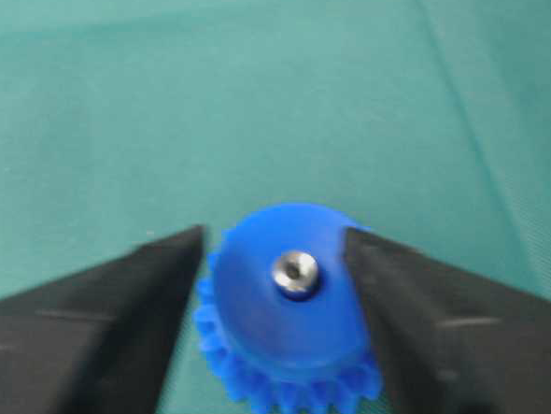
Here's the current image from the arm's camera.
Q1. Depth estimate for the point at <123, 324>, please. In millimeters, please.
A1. 100 mm

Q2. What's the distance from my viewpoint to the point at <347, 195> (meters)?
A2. 0.23 m

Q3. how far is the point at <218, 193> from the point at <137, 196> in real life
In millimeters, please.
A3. 31 mm

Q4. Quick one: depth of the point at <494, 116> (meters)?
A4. 0.25 m

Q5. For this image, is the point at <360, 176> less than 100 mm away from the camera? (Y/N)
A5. N

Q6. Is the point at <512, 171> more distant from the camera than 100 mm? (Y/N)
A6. Y

